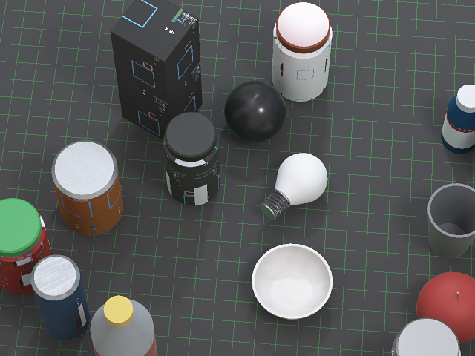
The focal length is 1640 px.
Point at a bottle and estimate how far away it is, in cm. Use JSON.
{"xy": [123, 329], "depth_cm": 169.6}
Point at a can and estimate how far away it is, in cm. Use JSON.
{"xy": [60, 297], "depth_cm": 174.4}
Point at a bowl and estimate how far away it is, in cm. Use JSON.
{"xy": [292, 281], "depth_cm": 188.8}
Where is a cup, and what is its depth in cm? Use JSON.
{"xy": [451, 219], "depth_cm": 191.3}
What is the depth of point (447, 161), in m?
1.959
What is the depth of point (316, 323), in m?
1.870
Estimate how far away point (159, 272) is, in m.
1.898
